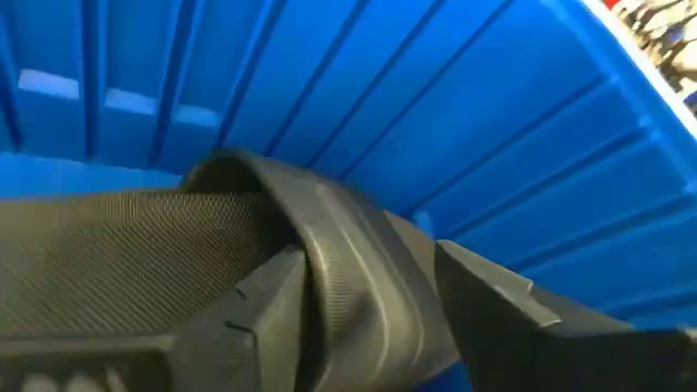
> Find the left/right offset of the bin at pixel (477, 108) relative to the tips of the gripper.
2.4 in right
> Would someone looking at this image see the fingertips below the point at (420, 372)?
no
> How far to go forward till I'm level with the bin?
4.1 in
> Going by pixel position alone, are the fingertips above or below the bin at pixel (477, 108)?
below
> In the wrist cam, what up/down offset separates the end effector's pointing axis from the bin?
1.2 in up
